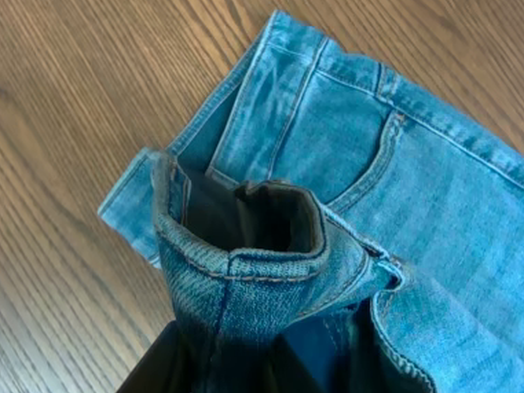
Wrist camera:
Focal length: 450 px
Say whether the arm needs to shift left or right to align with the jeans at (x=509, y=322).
right

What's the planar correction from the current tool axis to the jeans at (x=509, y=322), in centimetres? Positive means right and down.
[17.4, 12.1]

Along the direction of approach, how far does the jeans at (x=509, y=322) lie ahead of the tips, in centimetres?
13.6

